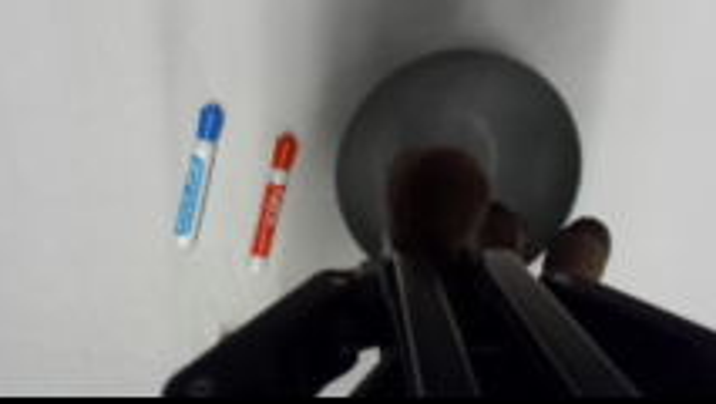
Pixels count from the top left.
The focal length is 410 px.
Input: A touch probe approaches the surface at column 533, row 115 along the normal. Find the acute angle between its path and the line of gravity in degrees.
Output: ~62°
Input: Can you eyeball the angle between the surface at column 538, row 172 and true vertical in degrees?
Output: ~33°
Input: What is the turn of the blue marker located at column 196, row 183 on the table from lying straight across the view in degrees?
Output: ~74°
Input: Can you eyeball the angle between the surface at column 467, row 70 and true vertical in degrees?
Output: ~28°
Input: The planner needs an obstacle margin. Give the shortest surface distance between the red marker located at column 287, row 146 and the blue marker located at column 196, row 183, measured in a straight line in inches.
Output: ~2 inches
